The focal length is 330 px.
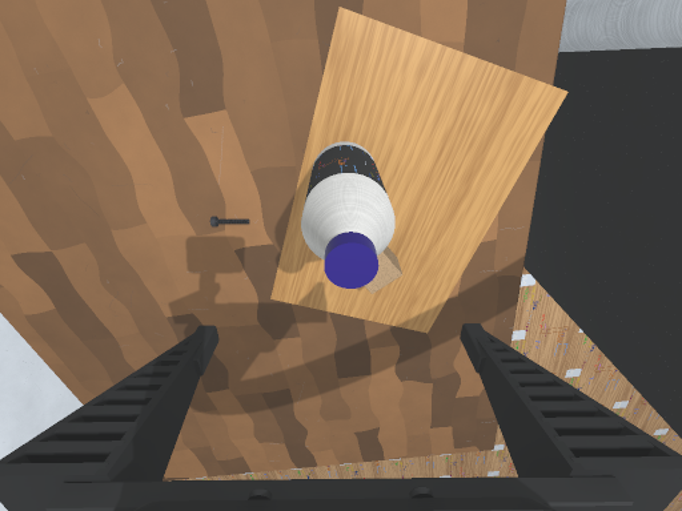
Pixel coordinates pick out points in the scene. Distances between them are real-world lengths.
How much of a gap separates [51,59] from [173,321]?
290mm

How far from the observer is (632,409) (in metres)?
1.574

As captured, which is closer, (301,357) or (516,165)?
(516,165)

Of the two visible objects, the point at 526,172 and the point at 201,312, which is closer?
the point at 526,172

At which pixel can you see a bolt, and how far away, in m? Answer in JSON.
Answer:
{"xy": [231, 221], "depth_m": 0.339}

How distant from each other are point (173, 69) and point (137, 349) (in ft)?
1.171

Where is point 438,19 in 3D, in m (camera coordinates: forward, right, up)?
(0.260, 0.078, 0.189)

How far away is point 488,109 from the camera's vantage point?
0.966 feet

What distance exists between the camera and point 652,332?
1.947ft

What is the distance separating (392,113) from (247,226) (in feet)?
0.610

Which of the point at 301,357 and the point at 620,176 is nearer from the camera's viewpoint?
the point at 301,357

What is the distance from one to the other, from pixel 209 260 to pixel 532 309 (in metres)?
1.254

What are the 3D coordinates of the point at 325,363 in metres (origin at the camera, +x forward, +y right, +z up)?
(0.463, -0.022, -0.154)

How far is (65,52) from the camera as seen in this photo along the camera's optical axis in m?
0.268

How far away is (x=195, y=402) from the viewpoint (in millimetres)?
503

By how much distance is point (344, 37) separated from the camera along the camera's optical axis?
265 mm

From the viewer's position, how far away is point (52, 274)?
37.9 cm

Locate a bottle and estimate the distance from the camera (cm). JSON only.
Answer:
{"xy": [346, 214], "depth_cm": 19.3}

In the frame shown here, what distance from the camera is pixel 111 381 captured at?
1.559ft
